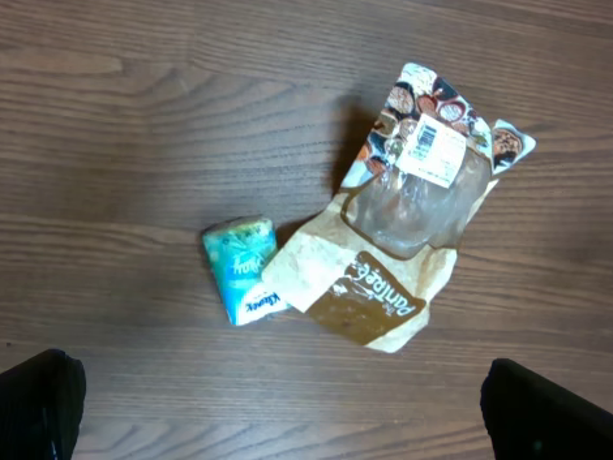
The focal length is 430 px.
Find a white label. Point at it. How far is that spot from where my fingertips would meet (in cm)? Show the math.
Where the fingertips would meet: at (276, 377), depth ≈ 9.5 cm
White label: at (429, 159), depth ≈ 29.5 cm
Ahead = object depth - fingertip depth = 29.5 - 9.5 = 20.0 cm
Right of the fingertips ≈ 10.5 cm
Down from the fingertips ≈ -8.1 cm
Total distance = sqrt(ahead^2 + right^2 + down^2) = sqrt(20.0^2 + 10.5^2 + (-8.1)^2) = 24.0 cm
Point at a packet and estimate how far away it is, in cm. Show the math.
Position in the image: (360, 269)
Edge pixels: (325, 326), (472, 109)
Span in the image = sqrt((472 - 325)^2 + (326 - 109)^2) = 262 px
Actual span ≈ 18.9 cm
Depth = focal length * actual span / span in the image = 430 * 18.9 / 262 = 31.0 cm
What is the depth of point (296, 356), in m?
0.358
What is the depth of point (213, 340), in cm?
34.4
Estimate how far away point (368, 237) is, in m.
0.325
